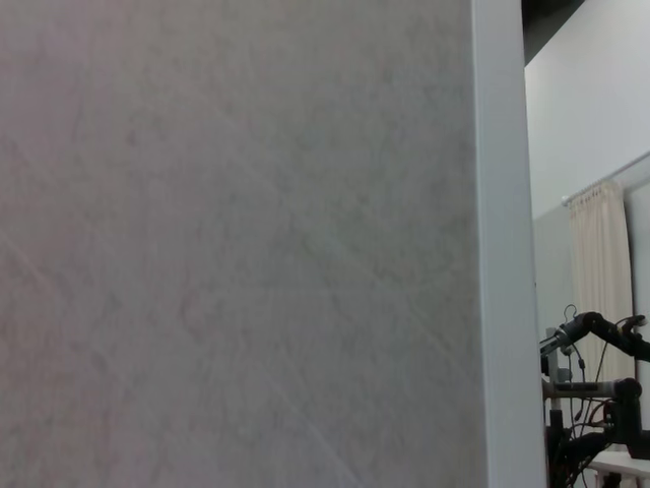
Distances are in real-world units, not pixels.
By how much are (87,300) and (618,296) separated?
415.1cm

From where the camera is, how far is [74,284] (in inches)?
23.44

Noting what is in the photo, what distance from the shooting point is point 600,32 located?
4.694 metres

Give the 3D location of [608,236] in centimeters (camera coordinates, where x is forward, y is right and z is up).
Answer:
(422.2, 188.5, 6.2)

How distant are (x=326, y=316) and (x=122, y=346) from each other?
202mm

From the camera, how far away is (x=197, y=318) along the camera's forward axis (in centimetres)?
61.3

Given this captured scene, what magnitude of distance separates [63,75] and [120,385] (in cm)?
31.5

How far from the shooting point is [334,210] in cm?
66.2

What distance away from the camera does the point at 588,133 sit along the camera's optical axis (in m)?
4.558

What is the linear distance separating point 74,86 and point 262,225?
0.768ft

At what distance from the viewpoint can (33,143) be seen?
611mm

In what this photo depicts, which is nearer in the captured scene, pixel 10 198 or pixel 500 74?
pixel 10 198

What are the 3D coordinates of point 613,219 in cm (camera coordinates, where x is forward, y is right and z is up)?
(424.3, 192.8, 18.0)

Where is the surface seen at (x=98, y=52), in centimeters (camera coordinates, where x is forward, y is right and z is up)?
(63.9, -24.0, 19.9)

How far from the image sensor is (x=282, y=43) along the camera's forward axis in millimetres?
681

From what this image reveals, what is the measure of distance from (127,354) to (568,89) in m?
4.911

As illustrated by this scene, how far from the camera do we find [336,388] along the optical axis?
630 mm

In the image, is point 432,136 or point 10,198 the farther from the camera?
point 432,136

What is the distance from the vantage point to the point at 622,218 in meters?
4.271

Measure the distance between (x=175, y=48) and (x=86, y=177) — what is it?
166mm
